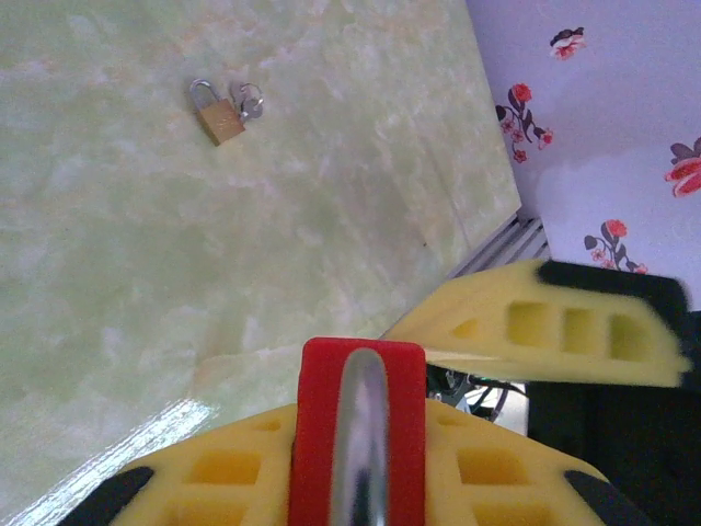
<question>Is the brass padlock wider than a width of 0.054 m? True or false?</question>
<answer>false</answer>
<question>Relative to where the brass padlock is, is the red block located at (324, 355) closer to the lens or farther from it?</question>
<answer>closer</answer>
<question>Picture the camera frozen in place: which way must the brass padlock move to reach the horizontal centre of the image?</question>
<answer>right</answer>
<question>Vertically in the frame, which direction is the brass padlock from the red block located at (324, 355): down or up?</question>
<answer>up</answer>
